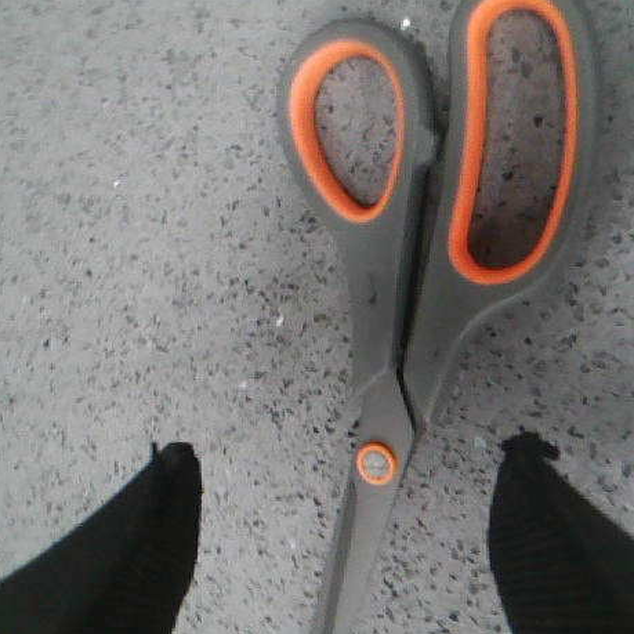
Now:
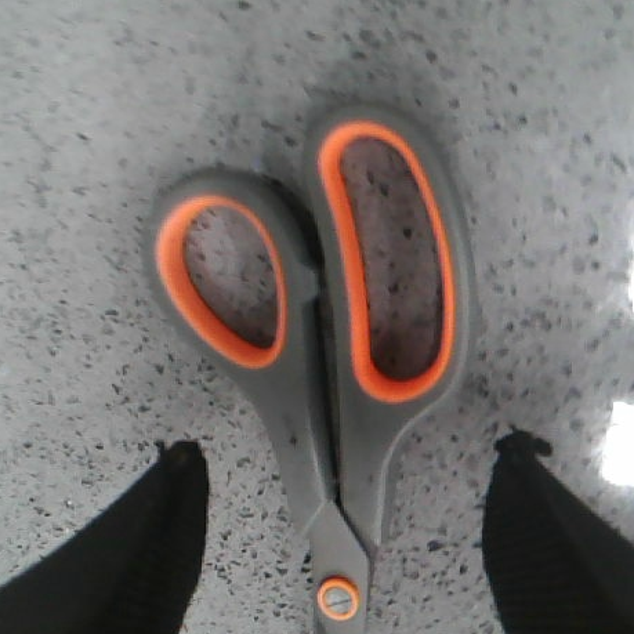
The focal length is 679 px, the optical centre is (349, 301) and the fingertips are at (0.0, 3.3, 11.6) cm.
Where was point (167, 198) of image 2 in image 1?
[313, 39]
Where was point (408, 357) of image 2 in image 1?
[504, 248]
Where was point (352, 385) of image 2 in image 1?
[443, 254]
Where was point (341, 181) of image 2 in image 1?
[485, 49]
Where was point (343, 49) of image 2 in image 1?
out of view
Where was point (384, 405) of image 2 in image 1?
[469, 284]
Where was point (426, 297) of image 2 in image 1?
[538, 192]
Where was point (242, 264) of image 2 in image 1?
[366, 124]
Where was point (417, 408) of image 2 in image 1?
[500, 295]
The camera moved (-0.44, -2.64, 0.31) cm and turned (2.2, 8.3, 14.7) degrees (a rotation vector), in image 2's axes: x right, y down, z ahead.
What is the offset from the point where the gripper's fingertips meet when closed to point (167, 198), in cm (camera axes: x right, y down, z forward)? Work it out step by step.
Match in image 1: (313, 39)
Lens distortion: small
Corrected for the turn = (313, 39) rotated by (-2.2, -8.3, -14.7) degrees = (152, 93)
Disparity in y = 93 − 198 = -105 px
Pixels from centre = 93 − 301 = -208 px
Depth = (focal length × move down − pixels from centre × move ahead) / disparity = (679 × (-2.64) − (-208) × 0.31) / (-105) = (-1792.56 − (-64.48)) / (-105) = -1728.08 / (-105) = 16.5 cm
Right of the camera = (x − centre x) × depth / focal length = (167 − 349) × 16.5 / 679 = -4.4 cm
Down from the camera = (y − centre y) × depth / focal length = (198 − 301) × 16.5 / 679 = -2.5 cm
From the fingertips = (right, down, depth) − fingertips = (-4.4, -2.5, 16.5) − (0.0, 3.3, 11.6) = (-4.4, -5.8, 4.9) cm
Between the fingers? no
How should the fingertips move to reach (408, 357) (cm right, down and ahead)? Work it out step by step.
Match in image 1: (504, 248)
Lens distortion: small
Corrected for the turn = (504, 248) rotated by (-2.2, -8.3, -14.7) degrees = (389, 250)
Disparity in y = 250 − 357 = -107 px
Pixels from centre = 250 − 301 = -51 px
Depth = (focal length × move down − pixels from centre × move ahead) / disparity = (679 × (-2.64) − (-51) × 0.31) / (-107) = (-1792.56 − (-15.81)) / (-107) = -1776.75 / (-107) = 16.6 cm
Right of the camera = (x − centre x) × depth / focal length = (408 − 349) × 16.6 / 679 = 1.4 cm
Down from the camera = (y − centre y) × depth / focal length = (357 − 301) × 16.6 / 679 = 1.4 cm
From the fingertips = (right, down, depth) − fingertips = (1.4, 1.4, 16.6) − (0.0, 3.3, 11.6) = (1.4, -1.9, 5.0) cm
Between the fingers? no
